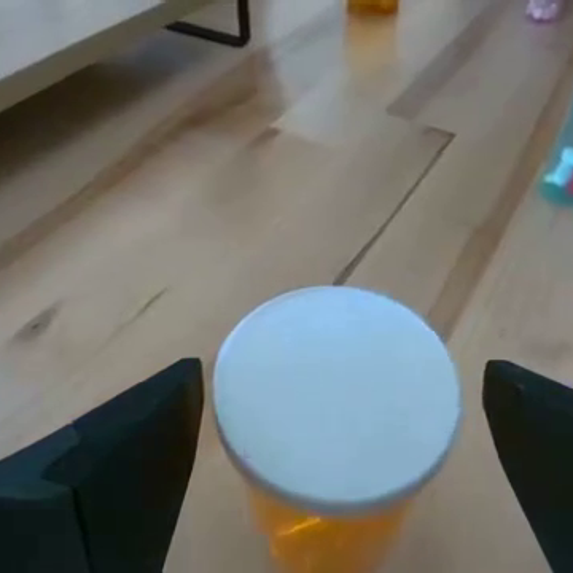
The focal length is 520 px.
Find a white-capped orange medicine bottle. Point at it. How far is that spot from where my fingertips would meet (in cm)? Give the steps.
Where the fingertips would meet: at (346, 381), depth ≈ 11.0 cm
White-capped orange medicine bottle: at (339, 417), depth ≈ 8.6 cm
Ahead = object depth − fingertip depth = 8.6 − 11.0 = -2.4 cm
Right of the fingertips ≈ -0.3 cm
Down from the fingertips ≈ 0.2 cm
Straight-line distance = √(ahead² + right² + down²) = √((-2.4)² + (-0.3)² + 0.2²) = 2.4 cm
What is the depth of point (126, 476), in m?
0.070
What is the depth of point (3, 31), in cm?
24.7
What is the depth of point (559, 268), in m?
0.203
